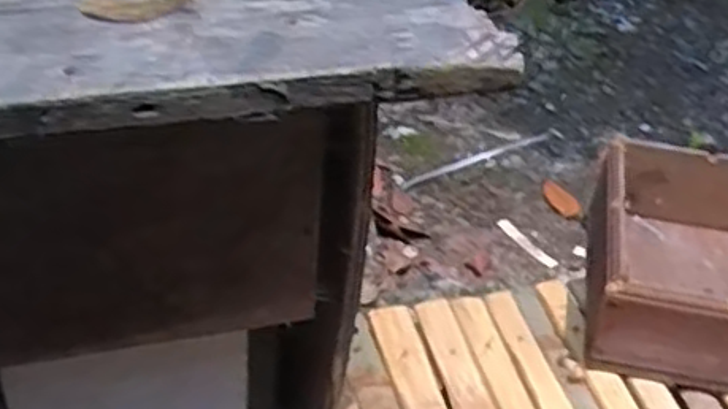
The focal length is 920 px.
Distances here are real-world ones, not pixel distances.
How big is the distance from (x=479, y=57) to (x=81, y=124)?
6.23 inches

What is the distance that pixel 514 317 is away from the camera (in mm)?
844

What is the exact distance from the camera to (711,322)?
746mm

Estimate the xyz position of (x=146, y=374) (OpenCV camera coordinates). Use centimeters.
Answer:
(-13.8, 11.0, 59.9)

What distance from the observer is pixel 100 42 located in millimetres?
376

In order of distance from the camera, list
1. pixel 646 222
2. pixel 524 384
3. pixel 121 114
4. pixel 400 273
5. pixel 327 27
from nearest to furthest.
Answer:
pixel 121 114
pixel 327 27
pixel 524 384
pixel 646 222
pixel 400 273

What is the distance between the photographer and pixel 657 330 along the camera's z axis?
764 millimetres

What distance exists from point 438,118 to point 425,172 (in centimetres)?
13.5

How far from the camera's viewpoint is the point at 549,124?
1694mm

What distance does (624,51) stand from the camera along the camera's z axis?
6.245 ft

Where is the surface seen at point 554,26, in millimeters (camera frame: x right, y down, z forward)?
(425, -395, 2039)

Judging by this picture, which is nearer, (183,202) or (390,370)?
(183,202)

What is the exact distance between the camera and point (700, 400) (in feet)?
2.588

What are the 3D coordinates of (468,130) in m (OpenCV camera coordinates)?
(0.190, -0.131, 1.649)

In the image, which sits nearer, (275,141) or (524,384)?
(275,141)

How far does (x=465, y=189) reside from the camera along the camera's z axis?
156.1 cm

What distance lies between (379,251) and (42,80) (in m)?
1.053

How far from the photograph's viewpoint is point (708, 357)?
768 mm

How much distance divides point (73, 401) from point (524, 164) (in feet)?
3.712

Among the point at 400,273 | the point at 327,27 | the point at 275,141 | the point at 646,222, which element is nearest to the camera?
the point at 327,27

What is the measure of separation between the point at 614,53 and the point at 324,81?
5.425 ft

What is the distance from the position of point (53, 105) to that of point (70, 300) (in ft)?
0.648
